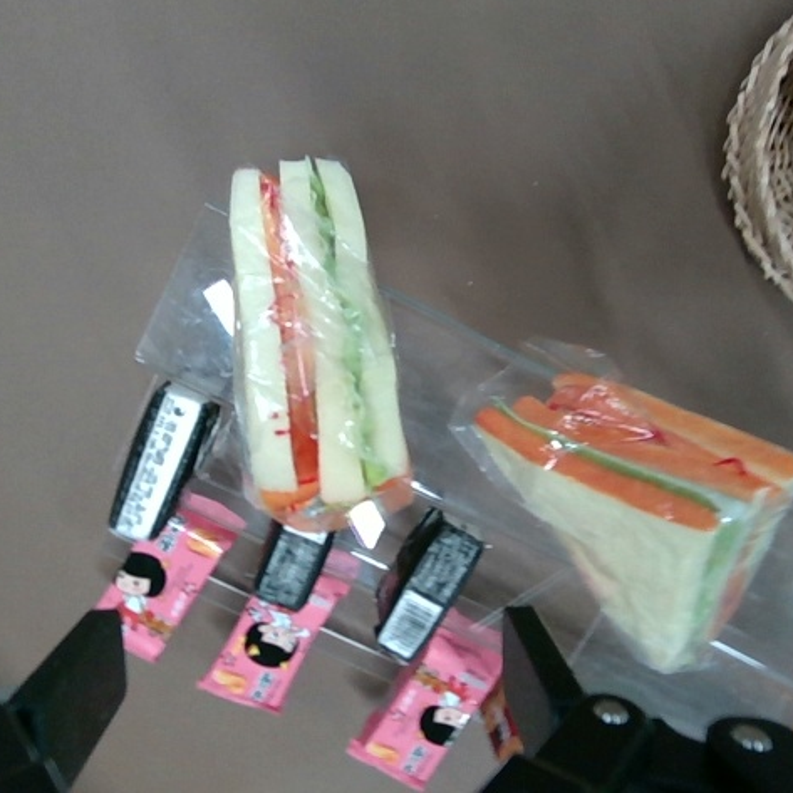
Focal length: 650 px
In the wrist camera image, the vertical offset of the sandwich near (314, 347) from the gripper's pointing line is 2.4 inches up.
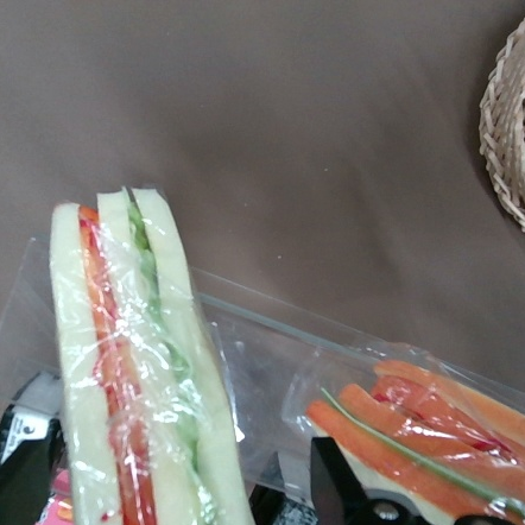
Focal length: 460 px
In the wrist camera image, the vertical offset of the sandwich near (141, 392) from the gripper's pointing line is 0.9 inches up.
